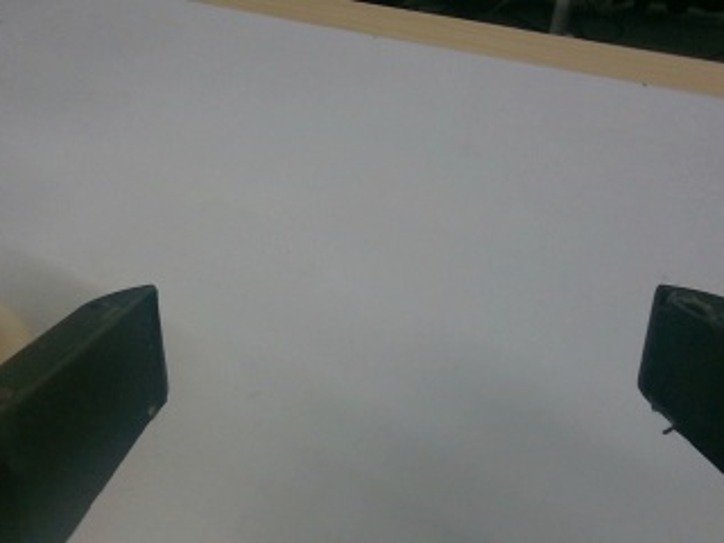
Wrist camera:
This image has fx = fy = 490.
Is pixel [451, 139] set back farther from the camera than pixel [231, 261]? Return a boolean.
Answer:
True
Between pixel [225, 399] and pixel [10, 80], which is nearer the lens?
Answer:
Pixel [225, 399]
From where this photo was taken, how far away is pixel [394, 467]? (Unit: centimetres) Round it.
Answer:
18 cm
